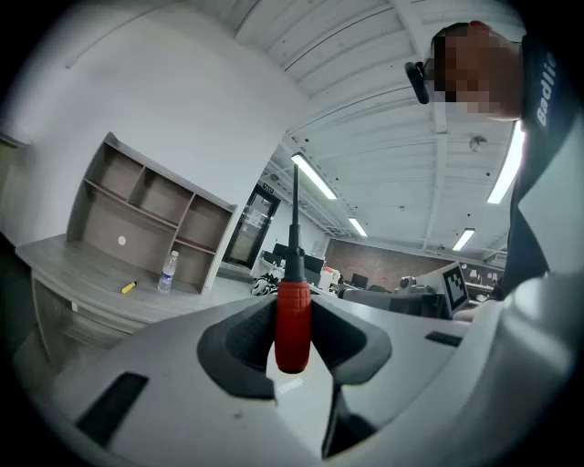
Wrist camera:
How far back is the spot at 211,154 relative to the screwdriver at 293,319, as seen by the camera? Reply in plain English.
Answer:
I'd say 2.2 feet.
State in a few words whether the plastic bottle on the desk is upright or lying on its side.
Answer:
Standing upright
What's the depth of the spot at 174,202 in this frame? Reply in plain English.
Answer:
I'd estimate 2.2 feet.
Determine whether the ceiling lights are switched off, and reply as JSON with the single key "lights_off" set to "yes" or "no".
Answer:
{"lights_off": "no"}
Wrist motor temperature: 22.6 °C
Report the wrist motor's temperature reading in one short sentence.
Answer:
The wrist motor temperature is 22.6 °C.
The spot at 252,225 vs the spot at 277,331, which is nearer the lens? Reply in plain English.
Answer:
That's the spot at 277,331.
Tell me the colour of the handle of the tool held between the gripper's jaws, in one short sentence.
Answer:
The tool's handle is red.
